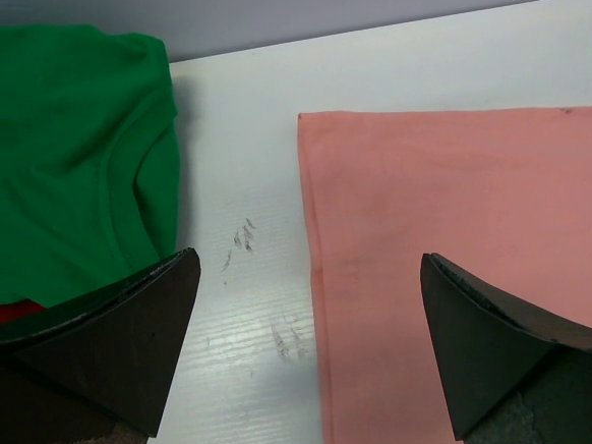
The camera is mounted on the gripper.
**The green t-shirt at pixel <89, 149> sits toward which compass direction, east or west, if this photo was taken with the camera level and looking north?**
west

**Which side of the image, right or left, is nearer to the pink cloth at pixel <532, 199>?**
right

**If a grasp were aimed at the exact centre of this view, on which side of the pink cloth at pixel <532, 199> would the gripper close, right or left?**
left

